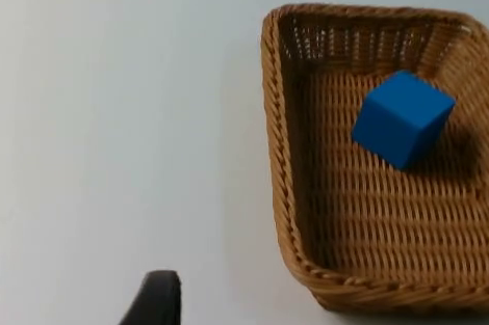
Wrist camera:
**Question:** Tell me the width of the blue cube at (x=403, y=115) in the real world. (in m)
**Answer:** Approximately 0.068 m.

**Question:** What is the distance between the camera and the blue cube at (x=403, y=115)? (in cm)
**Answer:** Approximately 49.0 cm.

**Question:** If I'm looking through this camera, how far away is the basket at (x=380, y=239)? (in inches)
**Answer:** Approximately 18.8 in.

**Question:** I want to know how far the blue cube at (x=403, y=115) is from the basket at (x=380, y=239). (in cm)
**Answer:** Approximately 9.6 cm.

